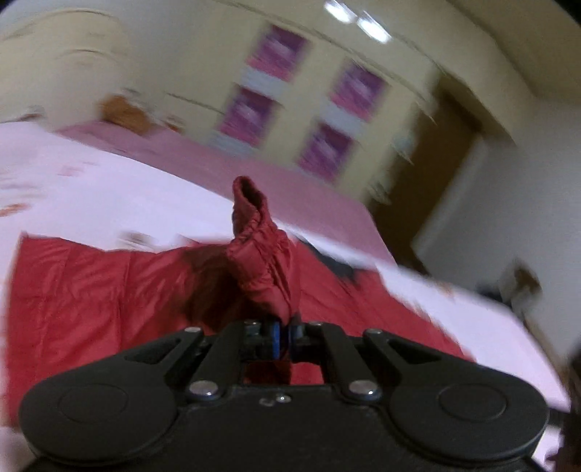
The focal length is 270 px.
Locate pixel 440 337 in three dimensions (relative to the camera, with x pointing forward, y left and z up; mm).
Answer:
(381, -258, -153)

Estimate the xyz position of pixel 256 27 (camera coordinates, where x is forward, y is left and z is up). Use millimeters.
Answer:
(1639, 235, 1757)

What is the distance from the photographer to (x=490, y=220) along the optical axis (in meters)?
2.21

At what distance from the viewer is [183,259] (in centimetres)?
23.8

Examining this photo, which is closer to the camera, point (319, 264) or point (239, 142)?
point (319, 264)

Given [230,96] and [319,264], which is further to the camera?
[230,96]

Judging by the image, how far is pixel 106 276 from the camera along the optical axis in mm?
201

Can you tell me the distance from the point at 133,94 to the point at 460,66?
2.65 metres

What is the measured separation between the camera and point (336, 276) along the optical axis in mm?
384

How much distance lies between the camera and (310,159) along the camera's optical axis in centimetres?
223.9

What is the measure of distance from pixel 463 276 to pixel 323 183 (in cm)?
176.3

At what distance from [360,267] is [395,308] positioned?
0.09 meters

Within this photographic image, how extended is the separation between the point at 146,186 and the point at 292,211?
37.29 inches

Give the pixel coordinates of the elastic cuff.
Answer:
(247, 198)

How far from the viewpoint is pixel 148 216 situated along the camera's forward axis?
12.95 inches

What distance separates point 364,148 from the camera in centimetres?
218.0

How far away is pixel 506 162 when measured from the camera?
207.2cm

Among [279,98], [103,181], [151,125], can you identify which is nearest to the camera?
[103,181]
